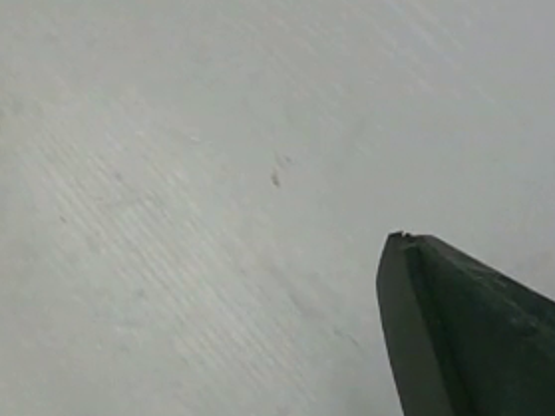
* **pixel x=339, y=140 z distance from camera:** 32 centimetres.
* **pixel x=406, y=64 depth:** 33 centimetres.
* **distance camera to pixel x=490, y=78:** 33 centimetres.
